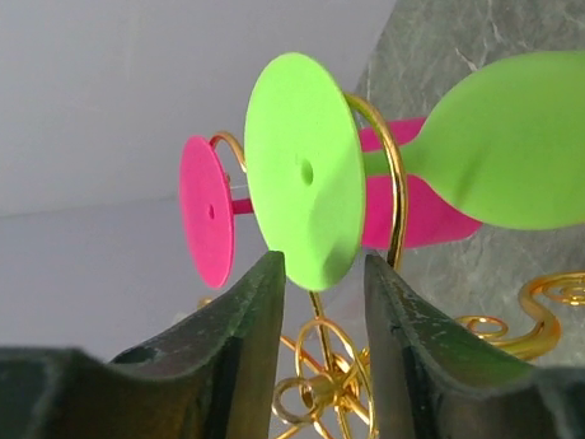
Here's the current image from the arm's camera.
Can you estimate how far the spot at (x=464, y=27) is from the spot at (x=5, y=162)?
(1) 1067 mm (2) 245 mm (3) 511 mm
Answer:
(3)
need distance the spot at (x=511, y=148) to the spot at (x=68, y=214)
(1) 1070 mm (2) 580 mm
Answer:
(2)
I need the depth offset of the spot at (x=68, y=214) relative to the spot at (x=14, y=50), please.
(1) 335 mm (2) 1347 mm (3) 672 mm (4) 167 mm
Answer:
(4)
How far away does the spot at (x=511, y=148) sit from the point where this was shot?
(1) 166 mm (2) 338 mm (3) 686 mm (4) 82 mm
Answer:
(1)
